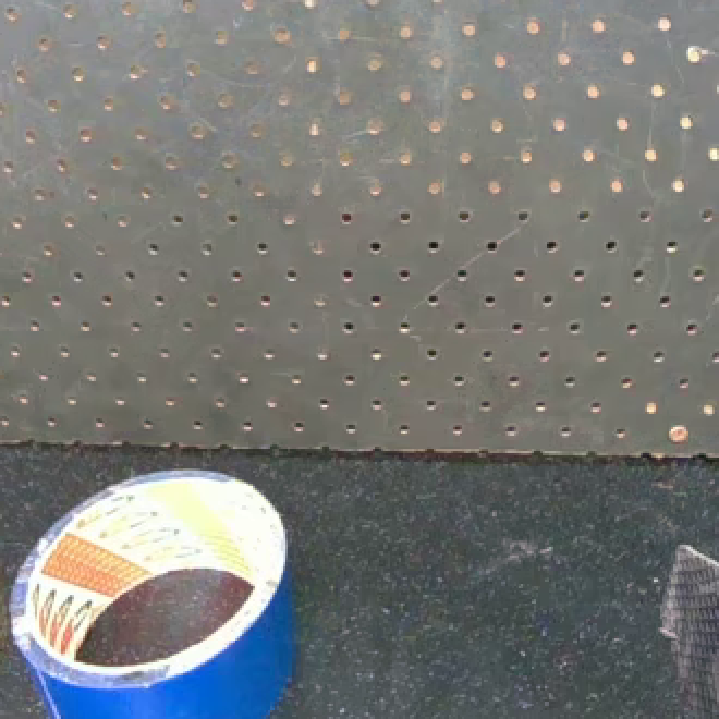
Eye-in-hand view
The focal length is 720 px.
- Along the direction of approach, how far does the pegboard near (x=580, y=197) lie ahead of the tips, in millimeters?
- 227mm.
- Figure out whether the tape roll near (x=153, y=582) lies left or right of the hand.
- Left.
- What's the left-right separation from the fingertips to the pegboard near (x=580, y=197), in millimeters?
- 100mm right.
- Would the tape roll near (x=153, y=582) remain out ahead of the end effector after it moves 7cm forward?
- Yes.
